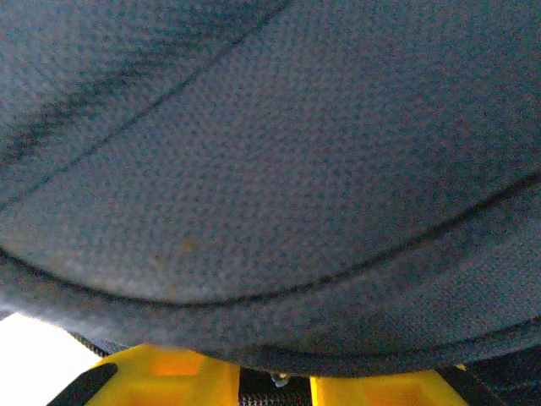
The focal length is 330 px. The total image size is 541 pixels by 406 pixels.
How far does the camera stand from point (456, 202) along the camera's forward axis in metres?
0.049

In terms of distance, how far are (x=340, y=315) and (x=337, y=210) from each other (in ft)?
0.050

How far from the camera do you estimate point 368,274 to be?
4.8cm

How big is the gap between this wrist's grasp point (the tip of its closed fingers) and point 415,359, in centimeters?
4.5

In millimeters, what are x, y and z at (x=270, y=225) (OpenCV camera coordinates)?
(0, 3, 48)

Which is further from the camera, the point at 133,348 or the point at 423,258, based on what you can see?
the point at 133,348

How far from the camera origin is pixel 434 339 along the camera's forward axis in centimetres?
5.8

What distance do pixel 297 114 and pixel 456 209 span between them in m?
0.028

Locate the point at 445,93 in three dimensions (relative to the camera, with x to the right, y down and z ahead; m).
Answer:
(0.026, -0.016, 0.048)

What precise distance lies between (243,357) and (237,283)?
0.053 ft

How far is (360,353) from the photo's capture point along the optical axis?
5.5 cm

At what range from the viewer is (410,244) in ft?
0.160

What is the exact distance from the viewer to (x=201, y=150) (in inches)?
1.91

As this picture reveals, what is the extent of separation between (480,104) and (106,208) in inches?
2.25

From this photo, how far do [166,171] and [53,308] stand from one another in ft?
0.083

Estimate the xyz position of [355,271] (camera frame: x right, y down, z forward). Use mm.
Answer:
(12, 10, 48)

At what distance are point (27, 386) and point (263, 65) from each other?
0.630ft

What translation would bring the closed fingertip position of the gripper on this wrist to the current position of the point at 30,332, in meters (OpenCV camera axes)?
(-0.118, 0.028, 0.066)

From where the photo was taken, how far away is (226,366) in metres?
0.065

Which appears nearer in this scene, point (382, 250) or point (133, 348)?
point (382, 250)

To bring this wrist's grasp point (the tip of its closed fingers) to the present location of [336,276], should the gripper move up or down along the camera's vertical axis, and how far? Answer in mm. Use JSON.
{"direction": "up", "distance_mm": 25}

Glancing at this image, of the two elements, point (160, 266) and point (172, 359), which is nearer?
point (160, 266)

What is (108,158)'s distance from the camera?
1.94 inches

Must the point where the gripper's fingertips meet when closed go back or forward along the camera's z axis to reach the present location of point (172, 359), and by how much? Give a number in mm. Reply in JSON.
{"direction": "back", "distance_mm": 26}

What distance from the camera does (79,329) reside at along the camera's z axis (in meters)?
0.047
